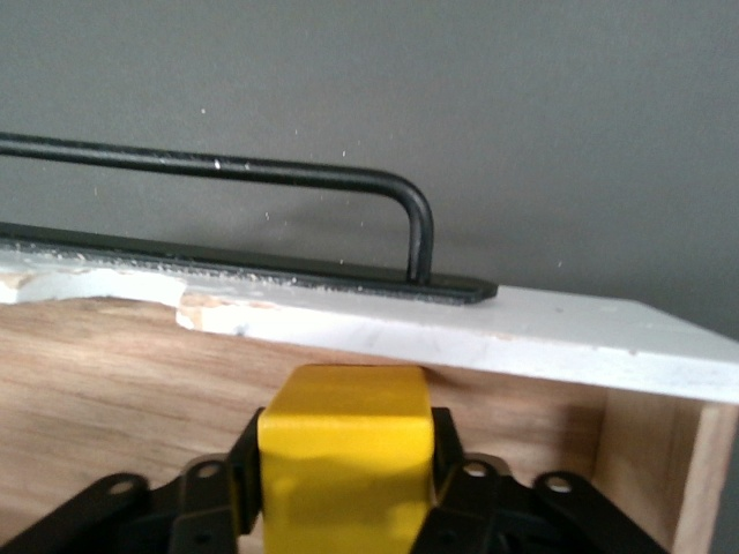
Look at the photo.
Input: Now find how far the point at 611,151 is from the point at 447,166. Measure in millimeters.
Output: Roughly 96 millimeters
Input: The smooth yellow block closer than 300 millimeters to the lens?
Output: Yes
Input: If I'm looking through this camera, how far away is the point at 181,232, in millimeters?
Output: Roughly 291 millimeters
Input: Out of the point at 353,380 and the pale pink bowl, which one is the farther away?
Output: I can't find the pale pink bowl in this picture.
